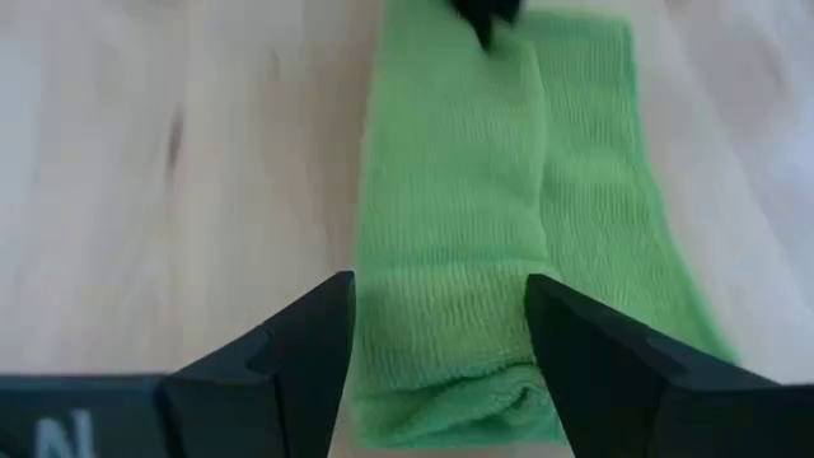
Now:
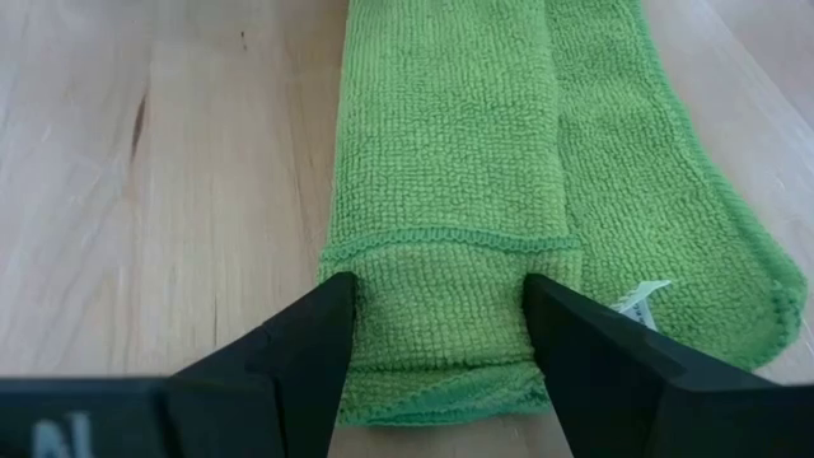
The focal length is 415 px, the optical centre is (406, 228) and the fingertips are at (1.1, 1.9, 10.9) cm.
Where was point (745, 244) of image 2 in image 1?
[692, 323]
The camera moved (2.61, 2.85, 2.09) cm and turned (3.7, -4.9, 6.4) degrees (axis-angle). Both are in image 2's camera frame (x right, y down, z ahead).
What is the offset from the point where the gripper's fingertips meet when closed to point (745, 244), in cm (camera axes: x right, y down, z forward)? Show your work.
Same point in image 1: (692, 323)
Lens distortion: small
With the camera's turn undone = (692, 323) rotated by (-3.7, 4.9, -6.4) degrees = (764, 322)
Disparity in y = 322 - 244 = 78 px
Pixels from centre = 322 - 228 = 94 px
Depth = (focal length * move down - pixels from centre * move ahead) / disparity = (415 * 2.85 - 94 * 2.09) / 78 = (1182.75 - 196.46) / 78 = 986.29 / 78 = 12.6 cm
Right of the camera: about 10.5 cm
Down from the camera: about 0.5 cm
Offset = (right, down, depth) - fingertips = (10.5, 0.5, 12.6) - (1.1, 1.9, 10.9) = (9.4, -1.4, 1.7) cm
If I closed now, would that point be between the fingertips? no
